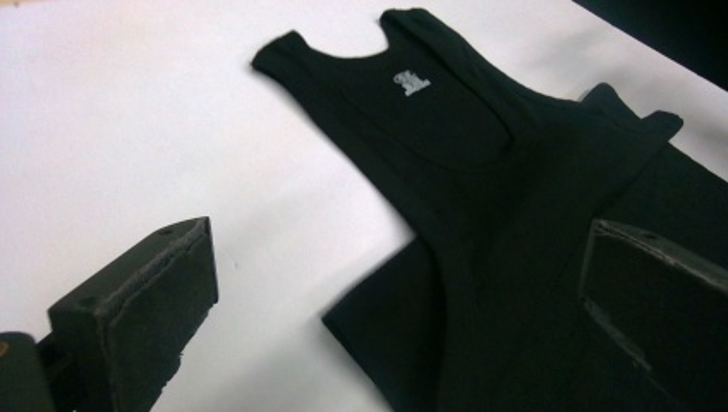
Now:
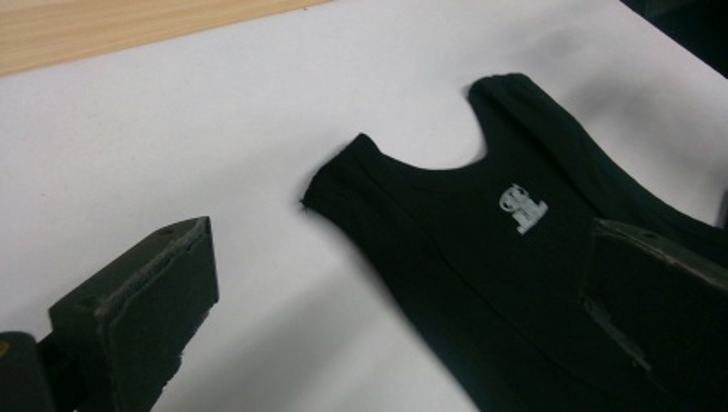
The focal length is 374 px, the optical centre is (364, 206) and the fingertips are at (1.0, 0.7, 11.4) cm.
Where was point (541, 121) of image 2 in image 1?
[434, 36]
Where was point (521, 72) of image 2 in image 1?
[421, 7]
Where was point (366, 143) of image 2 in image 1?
[297, 37]
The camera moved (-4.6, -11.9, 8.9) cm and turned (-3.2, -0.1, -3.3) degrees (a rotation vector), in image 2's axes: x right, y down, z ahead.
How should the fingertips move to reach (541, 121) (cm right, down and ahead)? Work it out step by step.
Same point in image 1: (434, 36)
Lens distortion: small
Without the rotation = (434, 36) rotated by (3.2, 0.1, 3.3) degrees = (447, 15)
Disparity in y = 15 - 121 = -106 px
Pixels from centre = 15 - 206 = -191 px
Depth = (focal length * move down - pixels from centre * move ahead) / disparity = (374 * (-11.9) - (-191) * 8.9) / (-106) = (-4450.6 - (-1699.9)) / (-106) = -2750.7 / (-106) = 25.9 cm
Right of the camera ~ 12.4 cm
Down from the camera ~ -6.0 cm
From the fingertips = (right, down, depth) - fingertips = (12.4, -6.0, 25.9) - (1.0, 0.7, 11.4) = (11.4, -6.7, 14.5) cm
Is that point where the fingertips would close? no
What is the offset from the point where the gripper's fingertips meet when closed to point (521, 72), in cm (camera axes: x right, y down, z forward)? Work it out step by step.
Same point in image 1: (421, 7)
Lens distortion: small
Without the rotation = (421, 7) rotated by (3.2, 0.1, 3.3) degrees = (436, -17)
Disparity in y = -17 - 72 = -89 px
Pixels from centre = -17 - 206 = -223 px
Depth = (focal length * move down - pixels from centre * move ahead) / disparity = (374 * (-11.9) - (-223) * 8.9) / (-89) = (-4450.6 - (-1984.7)) / (-89) = -2465.9 / (-89) = 27.7 cm
Right of the camera = (x - centre x) * depth / focal length = (521 - 364) * 27.7 / 374 = 11.6 cm
Down from the camera = (y - centre y) * depth / focal length = (72 - 206) * 27.7 / 374 = -9.9 cm
From the fingertips = (right, down, depth) - fingertips = (11.6, -9.9, 27.7) - (1.0, 0.7, 11.4) = (10.6, -10.6, 16.3) cm
Is that point where the fingertips would close? no
